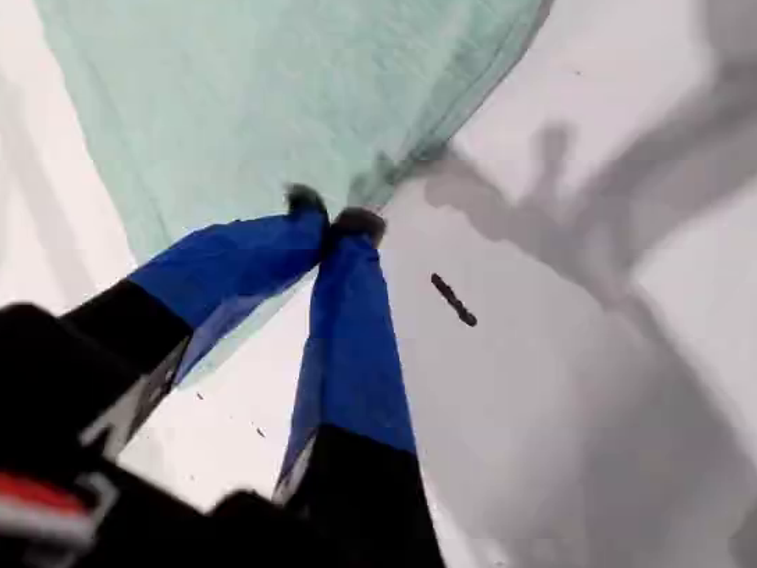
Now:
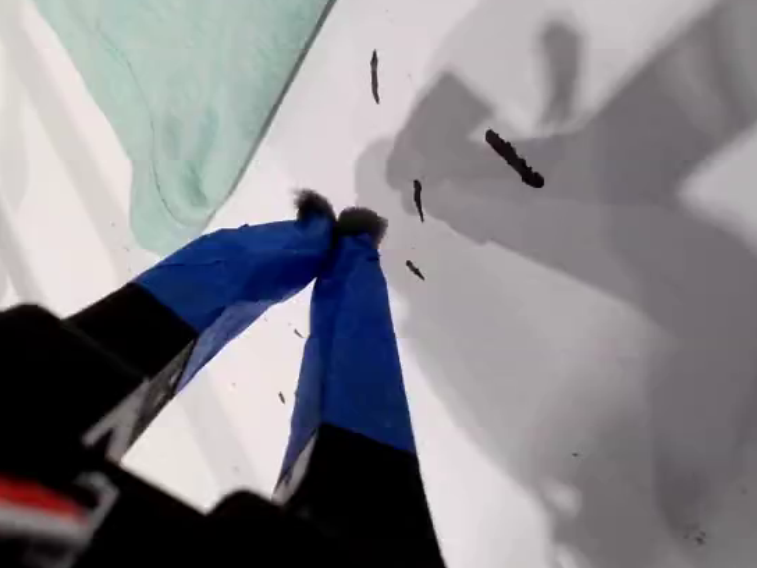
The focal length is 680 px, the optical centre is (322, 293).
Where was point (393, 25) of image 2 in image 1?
[404, 206]
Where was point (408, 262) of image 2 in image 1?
hidden
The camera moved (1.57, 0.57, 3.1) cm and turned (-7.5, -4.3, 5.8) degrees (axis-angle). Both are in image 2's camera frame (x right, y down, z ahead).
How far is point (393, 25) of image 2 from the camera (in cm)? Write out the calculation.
Same point in image 1: (404, 206)
Lens distortion: small
Without the rotation = (404, 206) rotated by (7.5, 4.3, -5.8) degrees = (445, 101)
Parallax in y = 101 - 25 = 76 px
Pixels from centre = 101 - 293 = -192 px
Depth = (focal length * move down - pixels from centre * move ahead) / parallax = (680 * 0.57 - (-192) * 3.1) / 76 = (387.6 - (-595.2)) / 76 = 982.8 / 76 = 12.9 cm
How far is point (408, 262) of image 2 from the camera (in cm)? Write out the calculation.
Same point in image 1: hidden, so can't triangulate
Depth: about 14.9 cm
